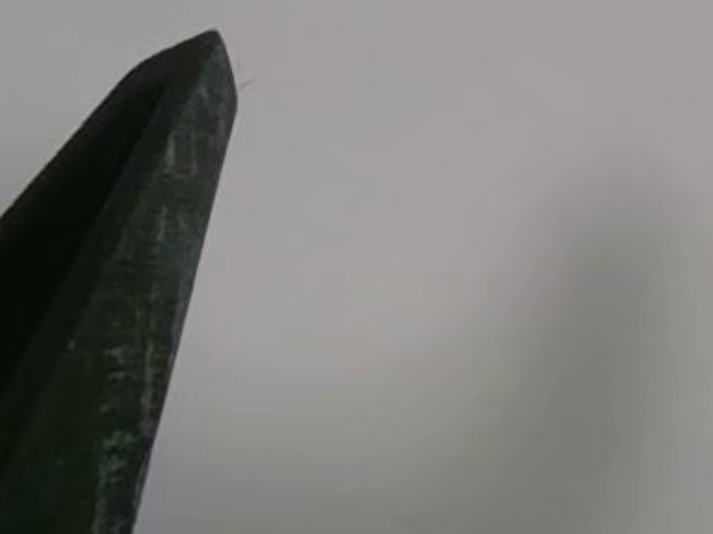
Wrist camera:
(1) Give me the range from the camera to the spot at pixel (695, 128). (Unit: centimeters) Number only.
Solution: 21.5
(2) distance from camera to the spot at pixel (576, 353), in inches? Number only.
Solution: 8.4
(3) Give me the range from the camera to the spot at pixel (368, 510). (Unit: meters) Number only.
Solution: 0.216
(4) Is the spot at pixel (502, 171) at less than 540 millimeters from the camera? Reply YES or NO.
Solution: YES
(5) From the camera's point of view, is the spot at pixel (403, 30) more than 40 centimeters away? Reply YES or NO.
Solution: NO
